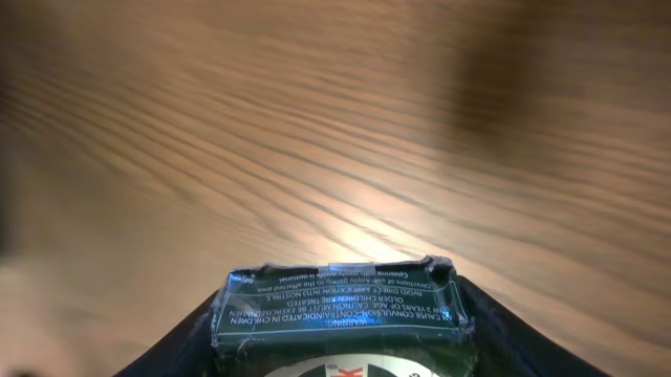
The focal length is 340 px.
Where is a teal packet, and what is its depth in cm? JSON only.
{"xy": [367, 319], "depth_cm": 6.6}
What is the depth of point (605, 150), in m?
0.16
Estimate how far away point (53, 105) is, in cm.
31.8
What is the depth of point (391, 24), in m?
0.18
